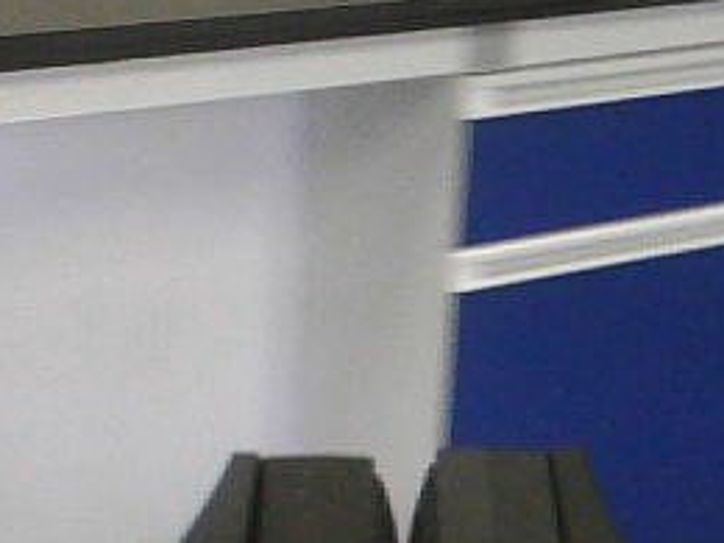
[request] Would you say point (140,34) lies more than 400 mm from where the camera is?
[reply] yes
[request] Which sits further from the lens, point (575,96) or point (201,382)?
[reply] point (201,382)
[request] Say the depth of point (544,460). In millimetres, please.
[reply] about 115 mm
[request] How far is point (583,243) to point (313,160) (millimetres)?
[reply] about 335 mm
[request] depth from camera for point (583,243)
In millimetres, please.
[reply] about 1111 mm
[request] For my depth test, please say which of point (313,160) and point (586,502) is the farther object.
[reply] point (313,160)
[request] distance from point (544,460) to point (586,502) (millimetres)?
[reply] about 6 mm
